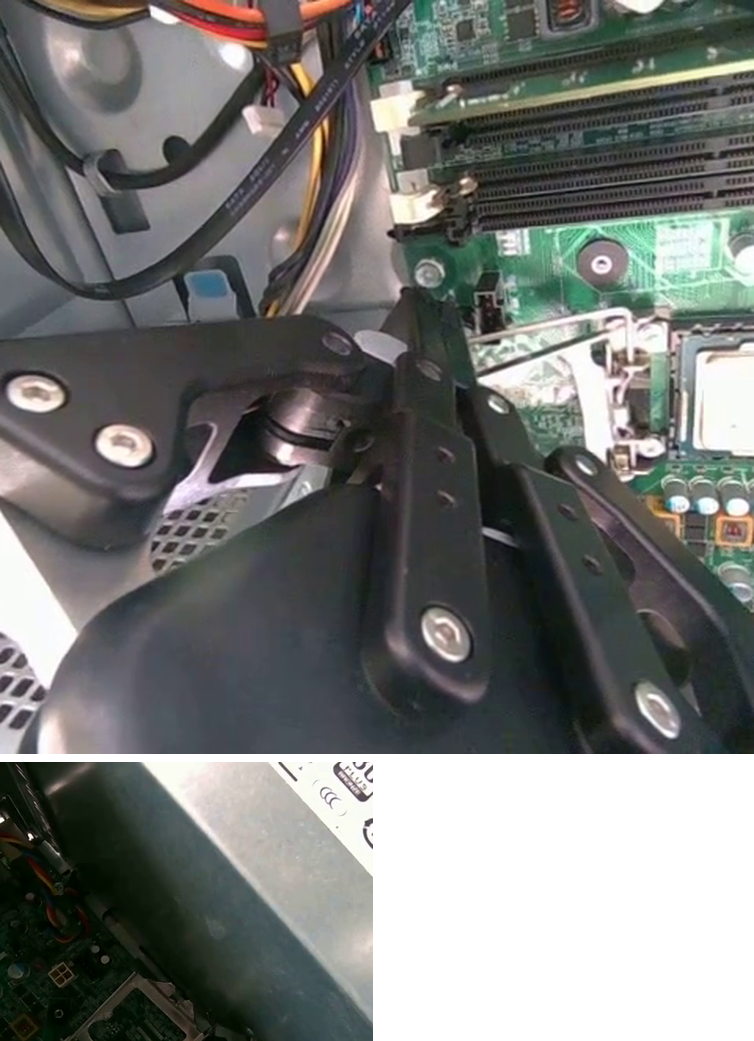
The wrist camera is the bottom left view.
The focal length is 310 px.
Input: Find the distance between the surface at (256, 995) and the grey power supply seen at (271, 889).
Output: 0.043 metres
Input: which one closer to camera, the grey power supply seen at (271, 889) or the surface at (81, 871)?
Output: The grey power supply seen at (271, 889)
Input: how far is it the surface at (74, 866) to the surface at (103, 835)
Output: 0.100 metres
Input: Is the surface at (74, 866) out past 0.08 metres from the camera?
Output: Yes
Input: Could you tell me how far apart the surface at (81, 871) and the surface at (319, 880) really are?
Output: 0.149 metres
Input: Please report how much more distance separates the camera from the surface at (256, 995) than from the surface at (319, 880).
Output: 0.030 metres
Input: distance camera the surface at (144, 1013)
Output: 0.171 metres
